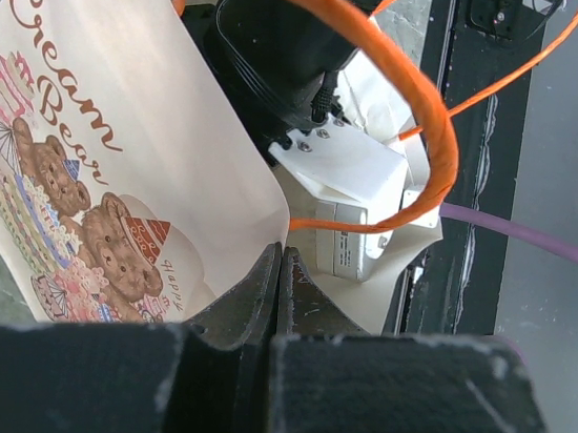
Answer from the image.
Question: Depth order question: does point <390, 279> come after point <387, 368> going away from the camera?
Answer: Yes

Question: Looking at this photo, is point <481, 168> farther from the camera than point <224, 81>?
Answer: Yes

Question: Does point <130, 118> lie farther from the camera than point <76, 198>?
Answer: No

